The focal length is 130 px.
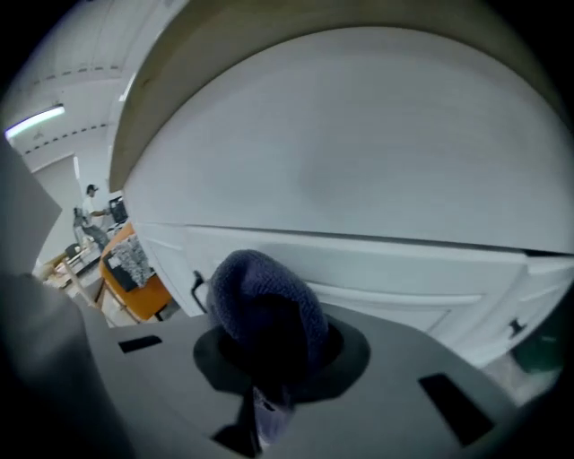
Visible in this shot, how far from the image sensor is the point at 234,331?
0.057 m
